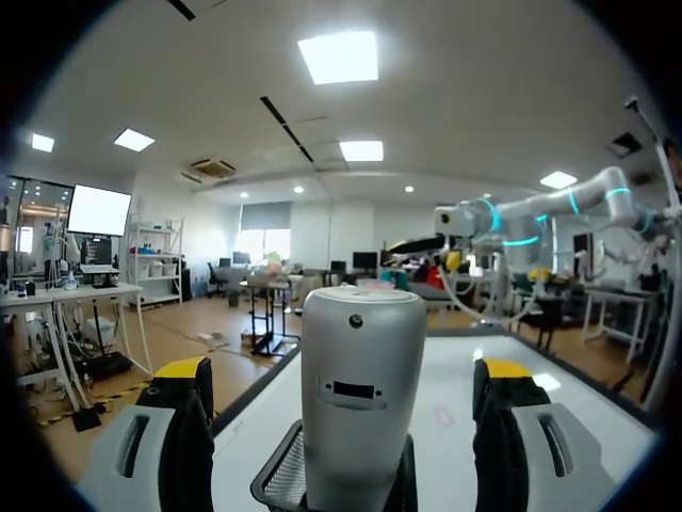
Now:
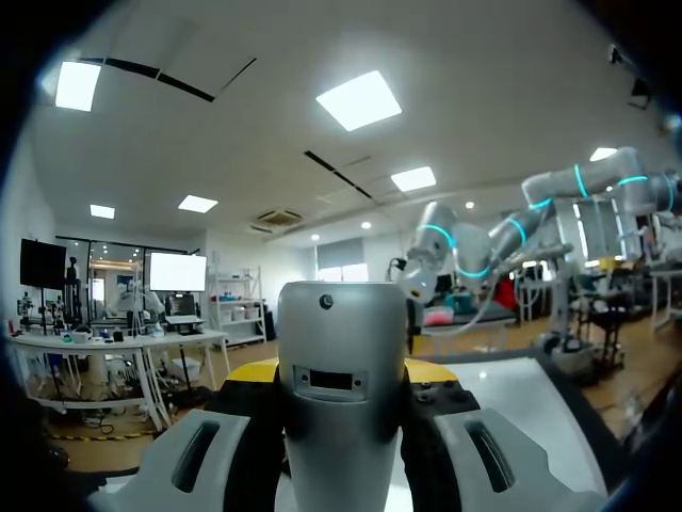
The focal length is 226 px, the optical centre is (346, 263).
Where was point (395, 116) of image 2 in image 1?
[370, 82]
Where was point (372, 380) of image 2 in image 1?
moved
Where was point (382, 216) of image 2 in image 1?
[317, 182]
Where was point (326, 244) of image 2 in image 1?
[253, 204]
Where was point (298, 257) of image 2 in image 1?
[223, 214]
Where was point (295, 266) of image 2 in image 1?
[219, 223]
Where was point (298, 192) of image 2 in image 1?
[240, 141]
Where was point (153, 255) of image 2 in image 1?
[77, 188]
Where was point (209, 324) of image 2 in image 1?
[125, 278]
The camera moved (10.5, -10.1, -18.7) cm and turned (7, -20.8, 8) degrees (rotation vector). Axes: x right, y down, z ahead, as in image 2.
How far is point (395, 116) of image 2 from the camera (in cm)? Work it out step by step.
In image 1: (370, 82)
Lens distortion: too large to triangulate
Depth by eye ≈ 187.2 cm
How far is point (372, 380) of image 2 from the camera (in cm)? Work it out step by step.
In image 1: it moved, so can't triangulate
Depth by eye ≈ 6.9 cm
